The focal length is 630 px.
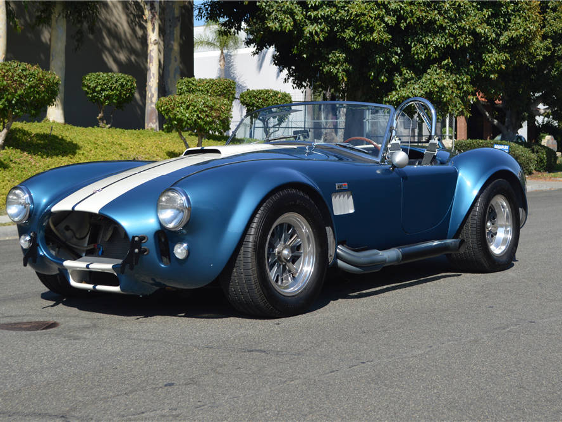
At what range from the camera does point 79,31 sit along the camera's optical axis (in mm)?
20654

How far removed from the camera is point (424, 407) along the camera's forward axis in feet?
8.94

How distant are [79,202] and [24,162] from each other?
431 inches

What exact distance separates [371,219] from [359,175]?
1.10 ft

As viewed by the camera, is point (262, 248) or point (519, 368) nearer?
point (519, 368)

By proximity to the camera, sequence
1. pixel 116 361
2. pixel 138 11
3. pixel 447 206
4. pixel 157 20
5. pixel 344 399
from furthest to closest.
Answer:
pixel 138 11 > pixel 157 20 > pixel 447 206 > pixel 116 361 > pixel 344 399

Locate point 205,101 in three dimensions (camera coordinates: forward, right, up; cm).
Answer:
(1575, -189, 272)

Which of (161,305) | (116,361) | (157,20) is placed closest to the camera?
(116,361)

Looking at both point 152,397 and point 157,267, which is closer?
point 152,397

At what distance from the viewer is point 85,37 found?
2192cm

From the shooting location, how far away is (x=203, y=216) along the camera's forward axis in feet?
12.2

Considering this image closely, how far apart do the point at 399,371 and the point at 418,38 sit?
1430cm

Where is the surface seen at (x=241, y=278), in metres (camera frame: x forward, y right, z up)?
(3.87, -0.24, -0.41)

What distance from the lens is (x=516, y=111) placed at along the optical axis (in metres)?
24.7

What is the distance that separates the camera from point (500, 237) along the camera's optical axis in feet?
19.4

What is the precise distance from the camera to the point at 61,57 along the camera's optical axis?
1735 centimetres

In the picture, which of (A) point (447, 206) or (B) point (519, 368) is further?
(A) point (447, 206)

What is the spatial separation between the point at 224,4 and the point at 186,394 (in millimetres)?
19091

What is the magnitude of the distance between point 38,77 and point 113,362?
37.6ft

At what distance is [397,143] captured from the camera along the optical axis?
5.12m

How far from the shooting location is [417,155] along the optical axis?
5.78 meters

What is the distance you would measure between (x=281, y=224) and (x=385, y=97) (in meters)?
13.5

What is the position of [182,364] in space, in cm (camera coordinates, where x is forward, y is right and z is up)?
(327, -51, -79)
